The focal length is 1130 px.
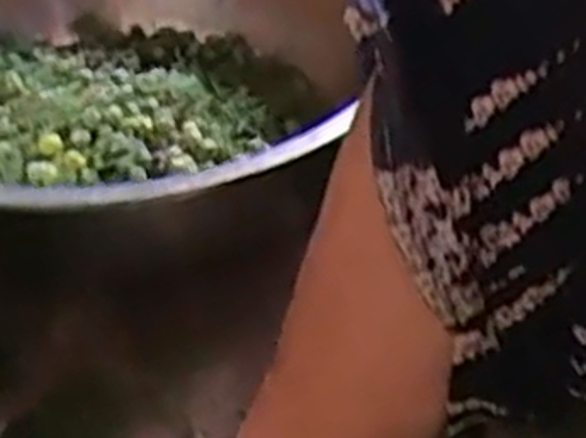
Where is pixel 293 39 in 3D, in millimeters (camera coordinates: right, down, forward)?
(0, -151, 948)

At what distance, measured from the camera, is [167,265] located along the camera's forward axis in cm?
71.2

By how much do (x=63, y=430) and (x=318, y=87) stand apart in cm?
35.5

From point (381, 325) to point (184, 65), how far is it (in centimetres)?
45.1

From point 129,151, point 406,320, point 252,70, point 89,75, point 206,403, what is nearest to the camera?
point 406,320

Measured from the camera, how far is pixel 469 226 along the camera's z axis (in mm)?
412

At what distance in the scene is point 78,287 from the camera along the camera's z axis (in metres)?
0.685

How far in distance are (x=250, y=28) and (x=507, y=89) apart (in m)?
0.580

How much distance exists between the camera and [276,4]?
0.942m

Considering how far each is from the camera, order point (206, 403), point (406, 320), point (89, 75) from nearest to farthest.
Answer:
point (406, 320) → point (206, 403) → point (89, 75)

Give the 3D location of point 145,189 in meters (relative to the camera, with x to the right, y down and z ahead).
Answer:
(-0.079, -0.016, 0.602)

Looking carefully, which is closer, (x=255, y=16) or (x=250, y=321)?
(x=250, y=321)

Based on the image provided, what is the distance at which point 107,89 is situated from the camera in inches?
31.54

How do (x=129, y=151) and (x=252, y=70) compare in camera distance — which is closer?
(x=129, y=151)

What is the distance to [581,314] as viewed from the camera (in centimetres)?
43.5

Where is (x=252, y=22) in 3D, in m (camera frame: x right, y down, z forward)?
(-0.034, -0.166, 0.949)

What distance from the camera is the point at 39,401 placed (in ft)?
2.116

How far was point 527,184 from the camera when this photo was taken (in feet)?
1.326

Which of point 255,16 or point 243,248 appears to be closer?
point 243,248

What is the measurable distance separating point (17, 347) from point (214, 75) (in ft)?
0.950

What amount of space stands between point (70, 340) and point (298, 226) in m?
0.160

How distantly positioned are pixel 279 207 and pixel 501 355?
0.957ft

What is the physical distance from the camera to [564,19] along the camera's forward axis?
14.54 inches
